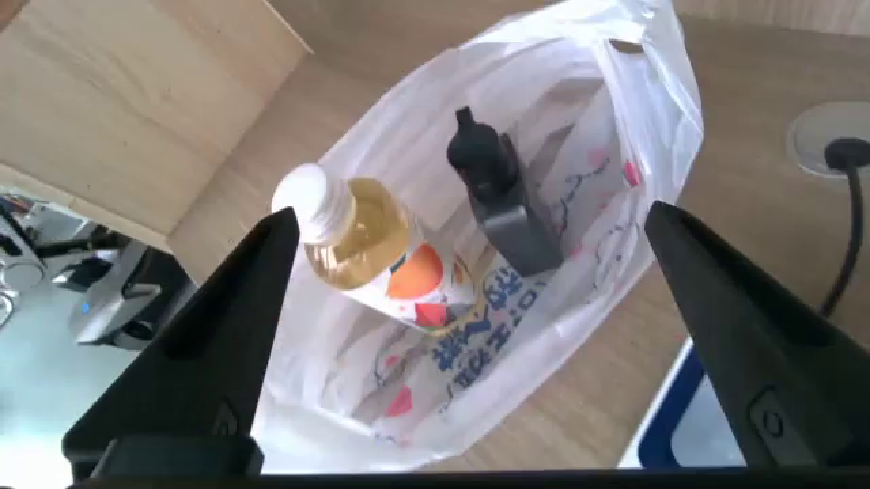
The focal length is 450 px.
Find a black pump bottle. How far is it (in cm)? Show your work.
Location: (503, 204)
Edges: (472, 205), (522, 181)
Apparent span = √((522 − 472)² + (205 − 181)²) = 55 px
Physical span ≈ 3.4 cm
Depth = focal length × physical span / apparent span = 450 × 3.4 / 55 = 27.8 cm
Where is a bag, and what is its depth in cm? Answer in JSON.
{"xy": [408, 394], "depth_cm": 34.2}
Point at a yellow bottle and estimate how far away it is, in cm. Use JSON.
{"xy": [367, 238], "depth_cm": 24.5}
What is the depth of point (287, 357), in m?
0.35
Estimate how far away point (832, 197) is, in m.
0.28
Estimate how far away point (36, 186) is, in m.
0.49
